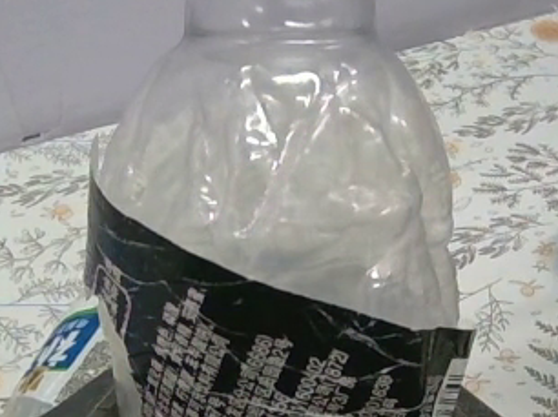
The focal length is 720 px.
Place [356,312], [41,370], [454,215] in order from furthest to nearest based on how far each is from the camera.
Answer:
1. [454,215]
2. [41,370]
3. [356,312]

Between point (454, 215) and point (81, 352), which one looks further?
point (454, 215)

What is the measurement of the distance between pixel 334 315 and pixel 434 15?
2.200 ft

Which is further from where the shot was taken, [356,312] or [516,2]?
[516,2]

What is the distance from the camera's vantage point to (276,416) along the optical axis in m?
0.092

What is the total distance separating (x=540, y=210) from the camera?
52.3 cm

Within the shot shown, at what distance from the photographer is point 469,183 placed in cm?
55.0

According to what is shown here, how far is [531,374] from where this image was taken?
41.8 cm

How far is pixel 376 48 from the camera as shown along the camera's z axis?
10.1cm

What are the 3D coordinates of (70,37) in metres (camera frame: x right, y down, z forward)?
(-0.165, -0.134, 0.586)

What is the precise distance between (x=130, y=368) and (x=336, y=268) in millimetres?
34

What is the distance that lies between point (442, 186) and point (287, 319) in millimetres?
30

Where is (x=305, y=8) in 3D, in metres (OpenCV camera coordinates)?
(0.003, -0.025, 0.095)

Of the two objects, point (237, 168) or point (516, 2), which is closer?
point (237, 168)

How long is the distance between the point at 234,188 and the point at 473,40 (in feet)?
2.172

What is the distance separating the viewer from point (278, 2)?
95mm

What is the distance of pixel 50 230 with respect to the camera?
535mm

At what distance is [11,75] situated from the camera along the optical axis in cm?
58.6

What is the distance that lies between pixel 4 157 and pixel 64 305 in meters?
0.185

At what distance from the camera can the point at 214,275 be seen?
0.089 m

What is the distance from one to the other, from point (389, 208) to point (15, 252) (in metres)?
0.476

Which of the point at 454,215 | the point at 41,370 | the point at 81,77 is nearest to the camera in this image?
the point at 41,370

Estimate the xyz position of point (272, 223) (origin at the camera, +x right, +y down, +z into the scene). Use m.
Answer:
(-0.001, 0.002, 0.088)
